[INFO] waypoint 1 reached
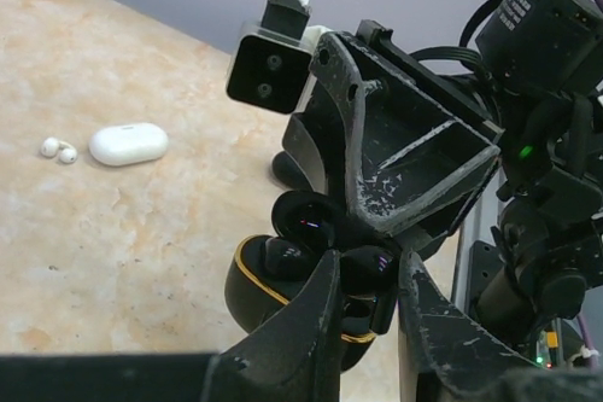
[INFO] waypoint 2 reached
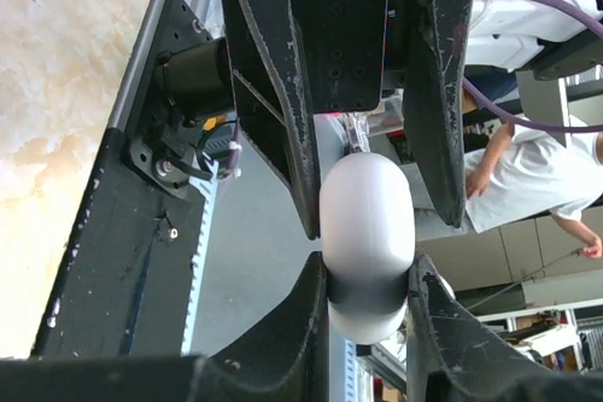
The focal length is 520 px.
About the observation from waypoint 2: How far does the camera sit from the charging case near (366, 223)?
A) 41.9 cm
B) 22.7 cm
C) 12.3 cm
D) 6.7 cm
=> C) 12.3 cm
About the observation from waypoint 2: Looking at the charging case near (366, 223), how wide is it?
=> 2.3 cm.
